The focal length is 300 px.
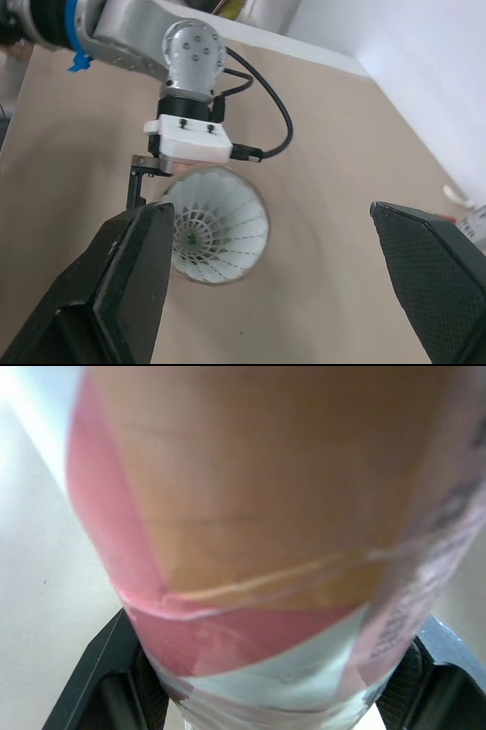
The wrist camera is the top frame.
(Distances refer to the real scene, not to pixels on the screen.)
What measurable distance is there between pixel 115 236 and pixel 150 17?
0.216 meters

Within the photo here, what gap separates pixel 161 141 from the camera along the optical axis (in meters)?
0.199

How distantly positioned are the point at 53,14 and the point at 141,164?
0.135 metres

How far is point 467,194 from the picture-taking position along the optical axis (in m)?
0.613

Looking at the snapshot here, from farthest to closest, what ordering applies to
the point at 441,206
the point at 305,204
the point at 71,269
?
the point at 441,206 > the point at 305,204 > the point at 71,269

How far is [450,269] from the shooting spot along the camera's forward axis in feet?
0.215

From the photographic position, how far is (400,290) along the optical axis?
8.6 cm

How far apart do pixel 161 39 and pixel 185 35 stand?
0.062 feet

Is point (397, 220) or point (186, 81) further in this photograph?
point (186, 81)

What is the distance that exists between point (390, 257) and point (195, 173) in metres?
0.143

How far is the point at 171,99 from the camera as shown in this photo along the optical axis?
0.237 meters

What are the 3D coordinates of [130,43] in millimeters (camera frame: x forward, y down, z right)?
(225, -107, -88)

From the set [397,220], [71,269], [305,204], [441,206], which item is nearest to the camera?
[71,269]

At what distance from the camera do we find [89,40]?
0.230 metres

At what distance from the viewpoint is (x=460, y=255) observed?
64 millimetres

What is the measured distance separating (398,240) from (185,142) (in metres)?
0.145

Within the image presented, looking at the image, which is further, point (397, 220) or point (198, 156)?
point (198, 156)

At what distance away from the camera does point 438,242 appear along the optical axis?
6.9 centimetres

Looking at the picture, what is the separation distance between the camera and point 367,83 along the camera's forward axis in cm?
77.4

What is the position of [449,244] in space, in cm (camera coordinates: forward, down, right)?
(6.7, 1.4, 4.7)

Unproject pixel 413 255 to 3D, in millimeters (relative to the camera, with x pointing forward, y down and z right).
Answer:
(79, 20, 45)

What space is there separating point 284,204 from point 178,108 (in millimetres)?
200
